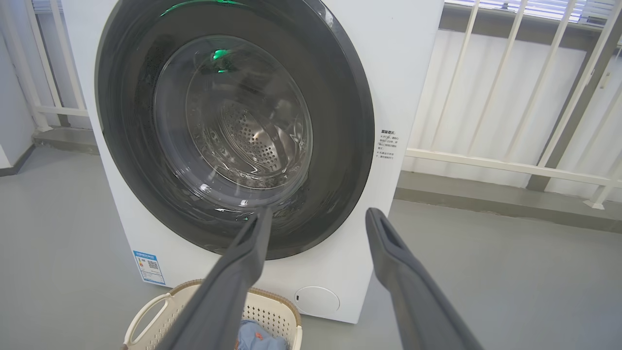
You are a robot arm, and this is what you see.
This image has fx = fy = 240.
Operator: Does the camera see the railing at (509, 166) at a greater distance than the door at (340, 145)?
A. Yes
B. No
Robot: A. Yes
Operator: Order the point at (533, 81) and the point at (217, 135) by distance to the camera: which is closest?
A. the point at (533, 81)
B. the point at (217, 135)
Robot: B. the point at (217, 135)
Operator: Checking: how far is the point at (86, 179) from my camera right now?
A. 159.3cm
B. 105.9cm
C. 70.4cm
Robot: B. 105.9cm
Operator: What's the z-distance of the point at (461, 202) from the camera?
A. 57.6cm
B. 28.0cm
C. 118.7cm
Robot: C. 118.7cm
Operator: distance from camera to the point at (178, 187)?
A. 94.3cm
B. 9.8cm
C. 44.4cm
D. 20.9cm
Robot: C. 44.4cm
